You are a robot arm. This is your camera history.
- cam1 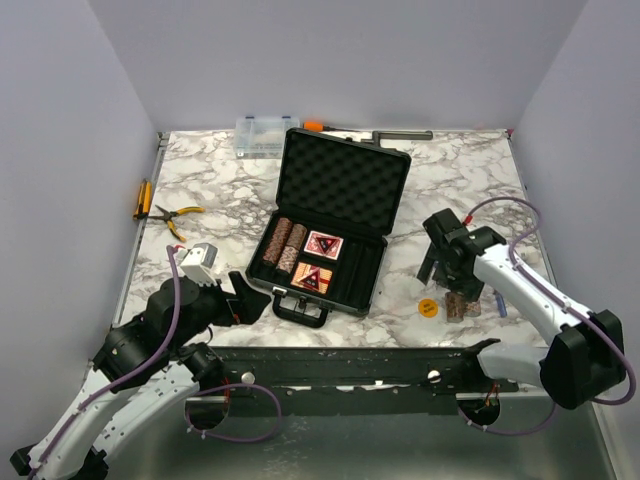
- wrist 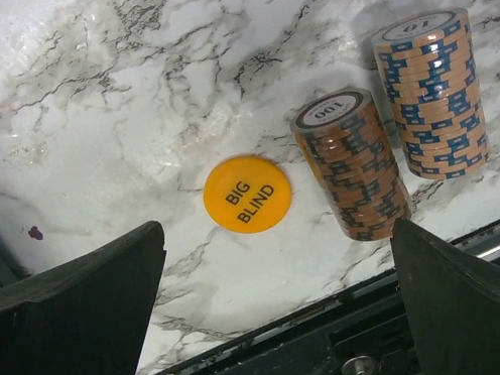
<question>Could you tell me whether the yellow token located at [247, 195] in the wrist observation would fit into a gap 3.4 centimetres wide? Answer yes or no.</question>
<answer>no</answer>
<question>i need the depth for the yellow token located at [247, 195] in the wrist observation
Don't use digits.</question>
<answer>twenty-two centimetres</answer>
